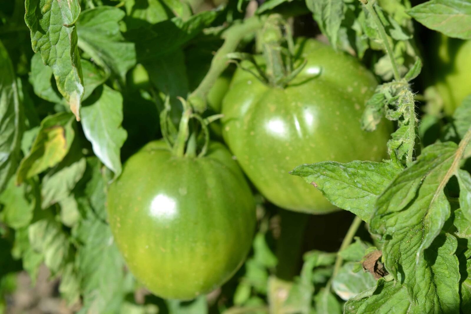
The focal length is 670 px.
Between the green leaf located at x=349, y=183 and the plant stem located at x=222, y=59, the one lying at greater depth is the plant stem.
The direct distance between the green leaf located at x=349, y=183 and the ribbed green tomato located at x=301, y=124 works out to 2.4 inches.
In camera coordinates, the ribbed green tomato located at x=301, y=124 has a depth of 12.4 inches.
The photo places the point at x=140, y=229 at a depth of 12.3 inches.
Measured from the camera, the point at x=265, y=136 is 12.6 inches away.
